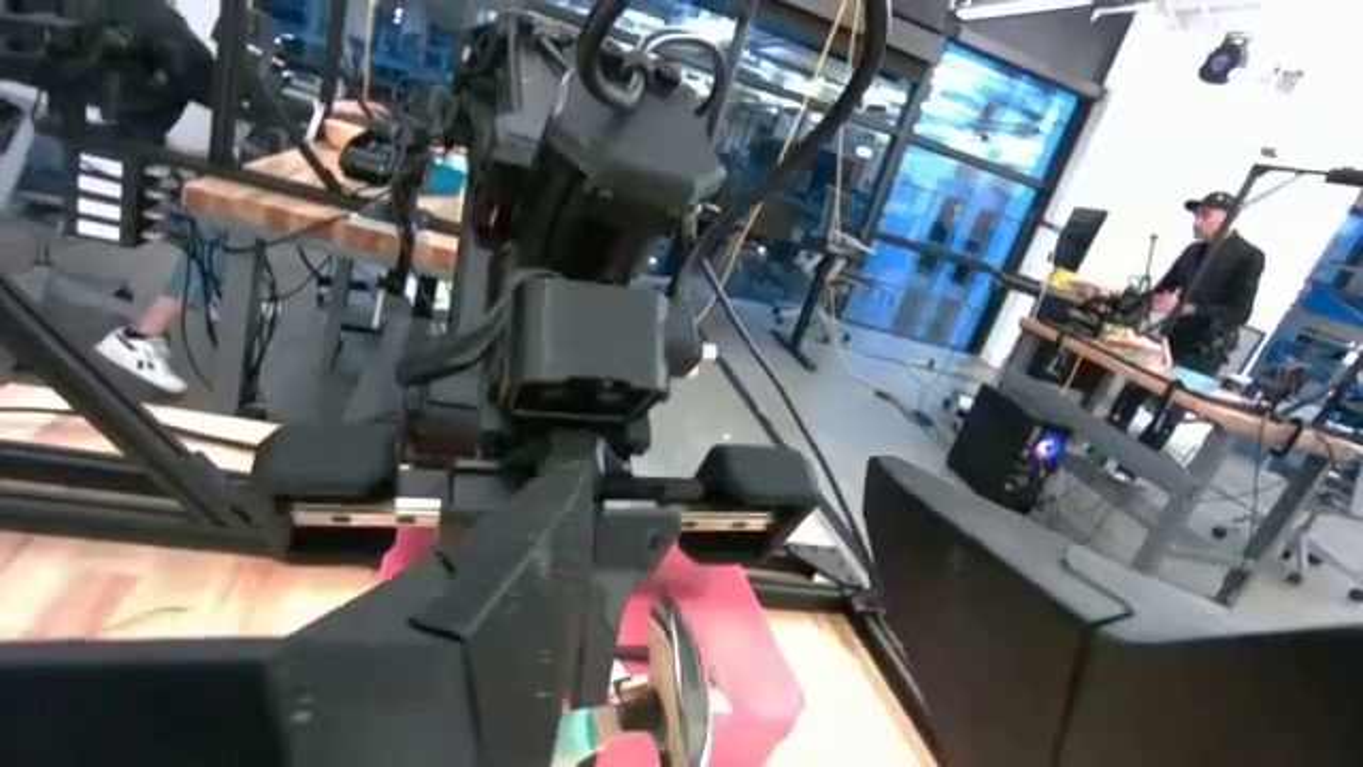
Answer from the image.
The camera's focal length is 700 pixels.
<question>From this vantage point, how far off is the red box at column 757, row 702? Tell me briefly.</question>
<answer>Roughly 436 millimeters.</answer>
